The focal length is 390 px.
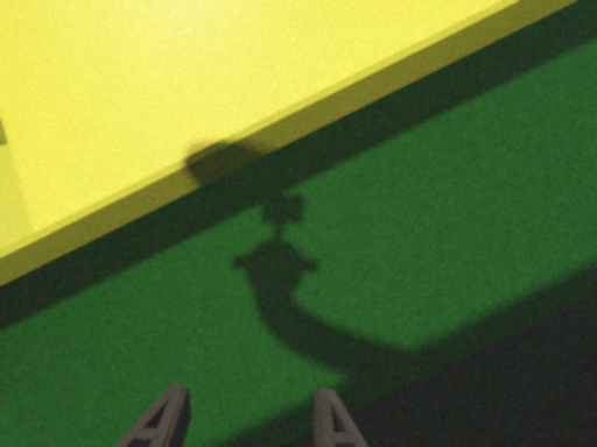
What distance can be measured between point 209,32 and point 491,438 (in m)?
0.526

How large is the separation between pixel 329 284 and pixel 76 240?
0.647 m

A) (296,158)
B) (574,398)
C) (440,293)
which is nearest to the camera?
(574,398)

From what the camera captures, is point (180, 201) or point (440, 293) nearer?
point (440, 293)

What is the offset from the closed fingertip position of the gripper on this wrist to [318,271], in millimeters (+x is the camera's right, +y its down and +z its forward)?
(54, 45, 662)

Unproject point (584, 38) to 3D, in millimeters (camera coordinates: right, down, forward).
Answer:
(584, -377, 787)

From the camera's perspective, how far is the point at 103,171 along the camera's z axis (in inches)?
5.18

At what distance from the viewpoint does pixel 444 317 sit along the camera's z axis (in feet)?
2.445

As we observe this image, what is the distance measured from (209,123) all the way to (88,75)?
4.8 cm

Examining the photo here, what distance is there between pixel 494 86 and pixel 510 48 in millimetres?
89

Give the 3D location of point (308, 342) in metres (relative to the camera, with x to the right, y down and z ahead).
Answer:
(0.020, 0.235, 0.760)

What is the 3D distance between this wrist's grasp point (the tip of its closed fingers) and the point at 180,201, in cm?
74.7

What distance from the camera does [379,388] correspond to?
2.427 ft

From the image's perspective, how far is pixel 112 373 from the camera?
0.783 meters

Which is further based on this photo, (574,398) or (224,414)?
(224,414)

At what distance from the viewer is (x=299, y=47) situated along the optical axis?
0.131 m

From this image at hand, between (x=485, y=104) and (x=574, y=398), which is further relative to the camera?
(x=485, y=104)

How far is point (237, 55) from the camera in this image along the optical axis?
133 mm

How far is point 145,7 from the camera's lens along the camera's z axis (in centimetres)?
13.8

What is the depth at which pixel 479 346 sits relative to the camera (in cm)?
73.4

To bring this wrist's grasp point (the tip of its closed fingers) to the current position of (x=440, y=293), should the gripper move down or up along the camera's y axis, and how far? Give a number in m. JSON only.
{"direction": "down", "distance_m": 0.085}

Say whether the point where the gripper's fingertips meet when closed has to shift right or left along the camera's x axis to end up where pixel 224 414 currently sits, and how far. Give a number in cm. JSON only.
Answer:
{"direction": "left", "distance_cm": 13.2}

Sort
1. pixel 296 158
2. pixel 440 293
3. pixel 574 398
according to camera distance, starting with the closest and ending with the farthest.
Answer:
pixel 574 398 → pixel 440 293 → pixel 296 158

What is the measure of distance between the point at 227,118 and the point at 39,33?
78 millimetres

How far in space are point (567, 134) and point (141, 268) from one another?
90.4 centimetres

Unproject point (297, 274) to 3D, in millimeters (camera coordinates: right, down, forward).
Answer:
(-1, 102, 777)

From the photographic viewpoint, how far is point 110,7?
13.9 centimetres
